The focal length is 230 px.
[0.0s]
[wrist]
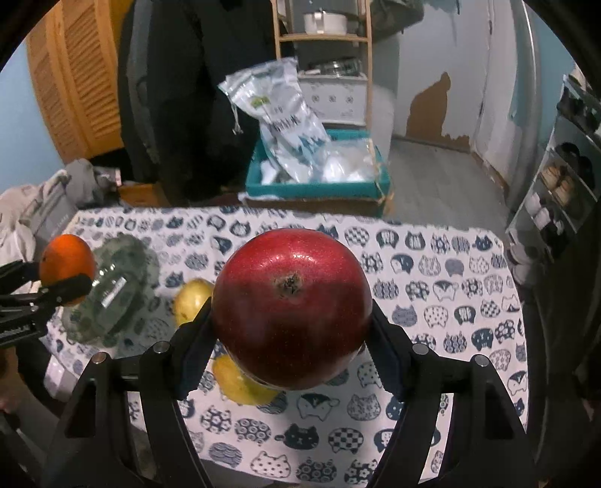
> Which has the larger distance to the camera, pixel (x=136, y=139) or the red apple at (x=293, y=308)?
Pixel (x=136, y=139) is deeper.
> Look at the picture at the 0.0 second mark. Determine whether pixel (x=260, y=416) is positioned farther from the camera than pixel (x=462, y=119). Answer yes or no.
no
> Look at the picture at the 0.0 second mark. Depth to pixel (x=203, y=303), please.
Pixel (x=203, y=303) sits about 25.5 centimetres away.
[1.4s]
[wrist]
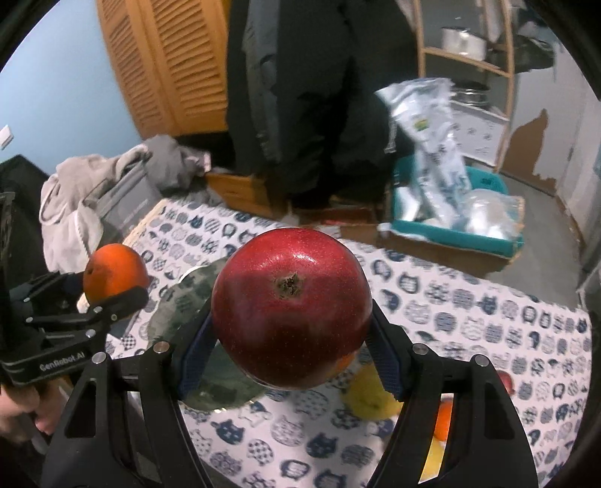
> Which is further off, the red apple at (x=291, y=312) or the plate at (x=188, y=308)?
It's the plate.
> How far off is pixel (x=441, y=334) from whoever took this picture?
The camera is 26.6 centimetres from pixel (x=441, y=334).
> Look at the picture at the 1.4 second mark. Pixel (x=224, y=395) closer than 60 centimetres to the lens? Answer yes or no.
yes
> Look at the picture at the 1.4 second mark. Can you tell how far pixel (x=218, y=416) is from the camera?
23.8 centimetres from the camera.
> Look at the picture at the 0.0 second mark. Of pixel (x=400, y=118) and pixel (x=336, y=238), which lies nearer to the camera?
The nearer one is pixel (x=336, y=238).
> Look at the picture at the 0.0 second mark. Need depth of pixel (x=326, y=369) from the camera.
Roughly 7.6 centimetres.
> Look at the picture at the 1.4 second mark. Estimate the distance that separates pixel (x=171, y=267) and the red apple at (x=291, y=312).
Straight line: 45.6 centimetres.
